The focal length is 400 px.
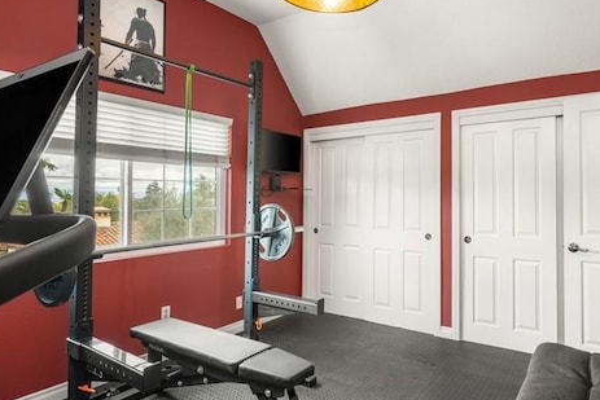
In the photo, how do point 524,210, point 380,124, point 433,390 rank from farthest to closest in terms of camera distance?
point 380,124, point 524,210, point 433,390

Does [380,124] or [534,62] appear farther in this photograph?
[380,124]

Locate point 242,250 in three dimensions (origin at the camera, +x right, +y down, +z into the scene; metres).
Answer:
(-0.51, 0.46, 3.74)

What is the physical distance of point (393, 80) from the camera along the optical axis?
371 centimetres

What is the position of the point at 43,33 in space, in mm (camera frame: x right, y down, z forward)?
(-1523, -1005, 2520)

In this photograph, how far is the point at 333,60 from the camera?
379cm

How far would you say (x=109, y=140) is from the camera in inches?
112

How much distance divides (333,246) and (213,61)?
2241 millimetres

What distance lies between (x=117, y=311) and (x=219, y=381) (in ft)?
3.79

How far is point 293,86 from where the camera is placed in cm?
429

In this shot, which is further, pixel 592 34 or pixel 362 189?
pixel 362 189

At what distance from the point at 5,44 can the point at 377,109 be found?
2943 millimetres

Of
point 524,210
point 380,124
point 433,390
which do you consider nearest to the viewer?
point 433,390

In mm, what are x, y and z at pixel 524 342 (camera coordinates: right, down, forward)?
(1853, 1173, 3183)

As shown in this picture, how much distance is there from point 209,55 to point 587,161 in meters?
3.14

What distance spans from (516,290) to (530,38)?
6.65 feet

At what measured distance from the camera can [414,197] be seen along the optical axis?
3.81 m

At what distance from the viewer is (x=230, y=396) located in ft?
8.45

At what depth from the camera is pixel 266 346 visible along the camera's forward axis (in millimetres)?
2202

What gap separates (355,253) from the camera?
4.25 metres

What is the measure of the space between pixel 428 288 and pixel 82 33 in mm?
3265

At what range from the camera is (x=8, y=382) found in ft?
7.99
